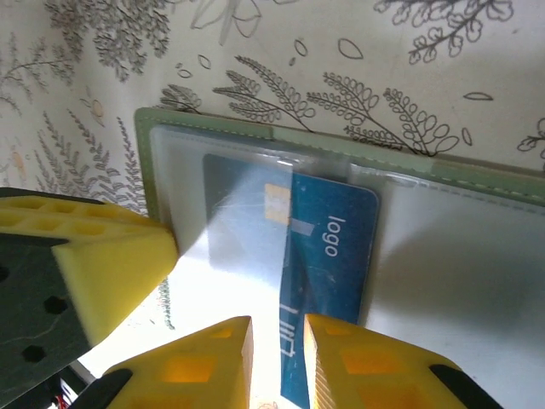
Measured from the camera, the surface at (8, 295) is 92 mm away.
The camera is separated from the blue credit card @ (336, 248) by 92 mm.
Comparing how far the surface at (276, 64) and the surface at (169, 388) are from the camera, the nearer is the surface at (169, 388).
